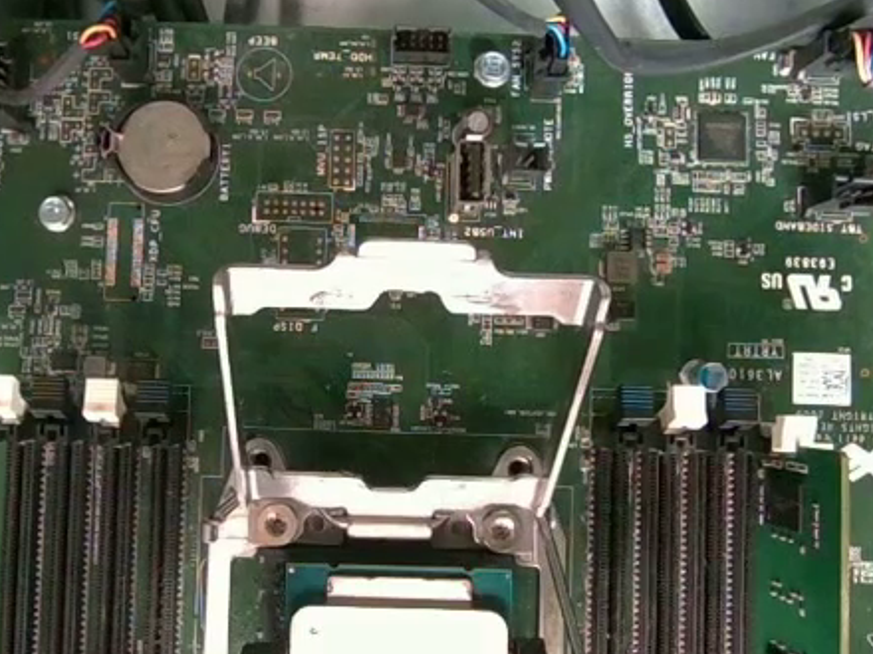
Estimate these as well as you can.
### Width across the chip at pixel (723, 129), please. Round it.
Around 1 cm, I'd say.

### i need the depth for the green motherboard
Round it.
I'd say 17 cm.

